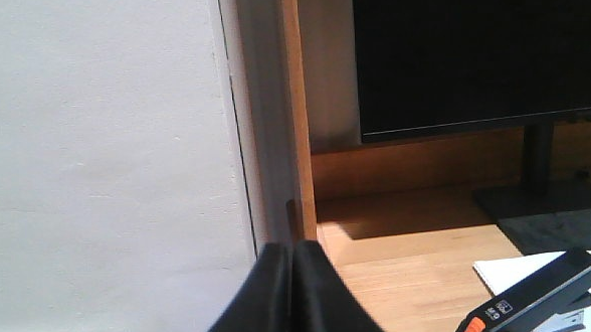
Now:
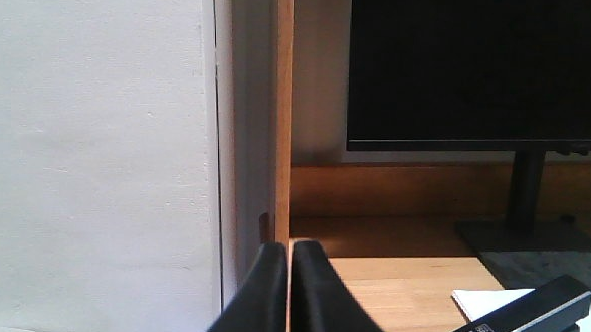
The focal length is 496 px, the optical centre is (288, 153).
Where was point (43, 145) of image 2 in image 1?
[85, 177]
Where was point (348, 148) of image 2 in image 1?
[363, 140]
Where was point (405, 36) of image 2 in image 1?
[407, 29]
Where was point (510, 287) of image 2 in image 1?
[528, 253]
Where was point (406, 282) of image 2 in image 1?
[429, 257]
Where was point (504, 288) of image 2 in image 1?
[522, 254]
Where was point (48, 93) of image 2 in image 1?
[83, 130]
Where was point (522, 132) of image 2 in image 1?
[529, 105]
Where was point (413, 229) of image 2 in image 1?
[432, 202]
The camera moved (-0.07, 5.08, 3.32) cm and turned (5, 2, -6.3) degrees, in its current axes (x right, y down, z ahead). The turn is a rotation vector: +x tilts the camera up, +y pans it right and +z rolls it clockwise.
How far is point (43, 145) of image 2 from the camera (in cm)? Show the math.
In image 1: (85, 177)
Lens distortion: small
Corrected for the turn = (85, 177) rotated by (-5, -2, 6.3) degrees = (59, 197)
Disparity in y = 197 - 145 = 52 px
Pixels from centre = 197 - 153 = 44 px
Depth = (focal length × move down - pixels from centre × move ahead) / disparity = (496 × 5.08 - 44 × 3.32) / 52 = (2519.68 - 146.08) / 52 = 2373.6 / 52 = 45.6 cm
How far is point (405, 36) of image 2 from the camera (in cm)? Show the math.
In image 1: (407, 29)
Lens distortion: small
Corrected for the turn = (407, 29) rotated by (-5, -2, 6.3) degrees = (397, 87)
Disparity in y = 87 - 36 = 51 px
Pixels from centre = 87 - 153 = -66 px
Depth = (focal length × move down - pixels from centre × move ahead) / disparity = (496 × 5.08 - (-66) × 3.32) / 51 = (2519.68 - (-219.12)) / 51 = 2738.8 / 51 = 53.7 cm
